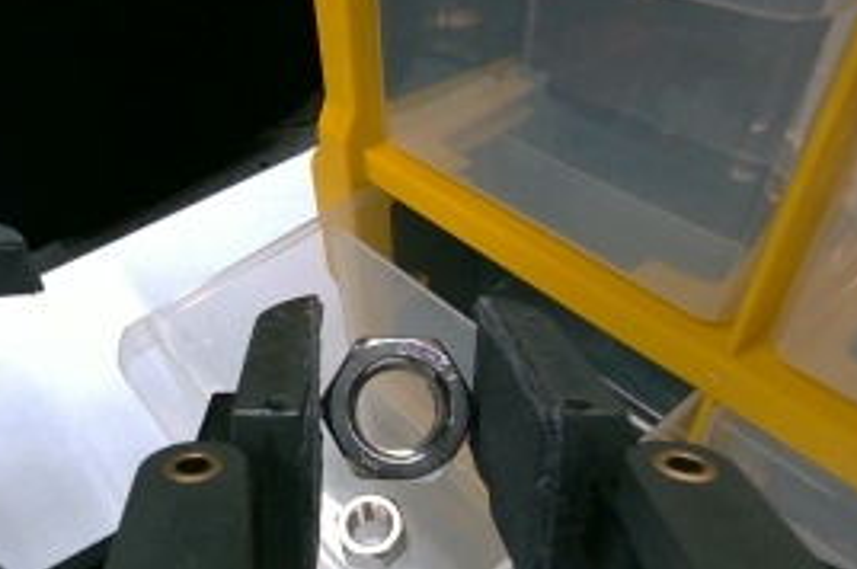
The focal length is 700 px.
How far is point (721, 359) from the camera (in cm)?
14.5
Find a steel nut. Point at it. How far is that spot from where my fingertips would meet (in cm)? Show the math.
Where the fingertips would meet: pixel (396, 353), depth ≈ 11.2 cm
Steel nut: pixel (372, 532), depth ≈ 25.4 cm
Ahead = object depth − fingertip depth = 25.4 − 11.2 = 14.2 cm
Right of the fingertips ≈ 0.3 cm
Down from the fingertips ≈ 7.4 cm
Total distance = √(ahead² + right² + down²) = √(14.2² + 0.3² + 7.4²) = 16.0 cm
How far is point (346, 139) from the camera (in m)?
0.213
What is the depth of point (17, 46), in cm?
70.6
